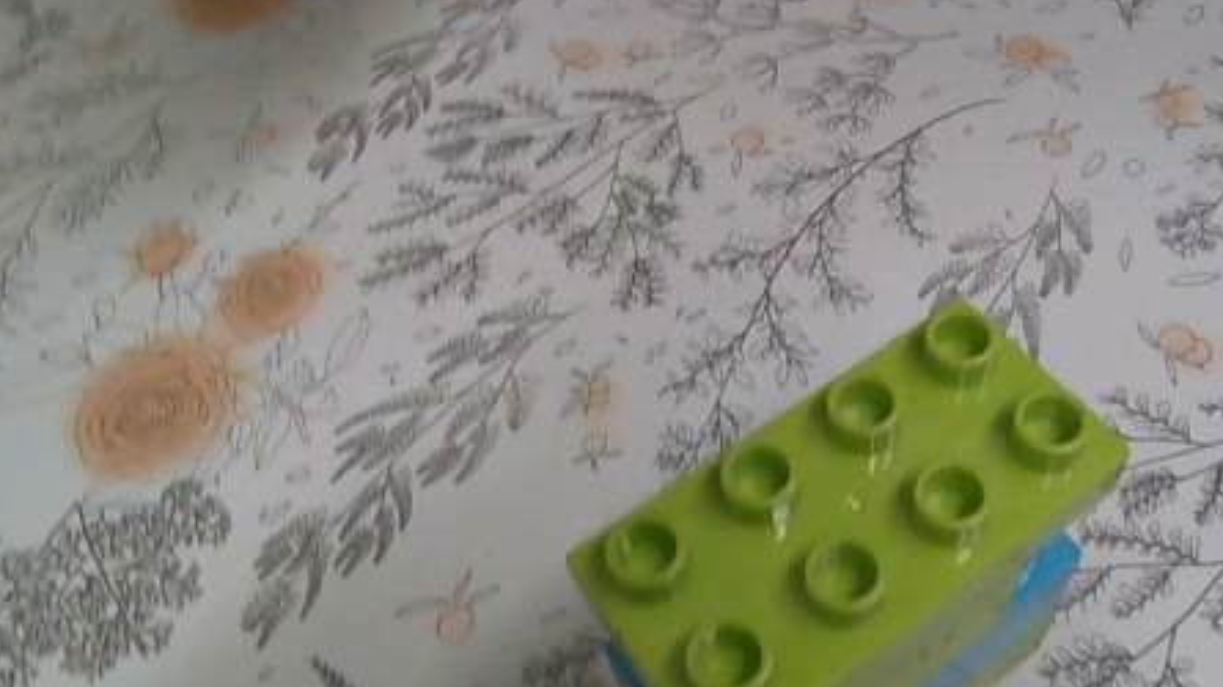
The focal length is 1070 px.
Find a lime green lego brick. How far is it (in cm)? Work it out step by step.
Position in the image: (792, 567)
Edges: (640, 676), (1051, 377)
Size in pixels = sqrt((1051 - 640)^2 + (676 - 377)^2) = 508 px
Actual size: about 6.2 cm
Depth = focal length * actual size / size in pixels = 1070 * 6.2 / 508 = 13.1 cm
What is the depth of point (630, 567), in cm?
12.1
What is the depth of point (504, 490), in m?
0.251
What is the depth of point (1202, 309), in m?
0.275
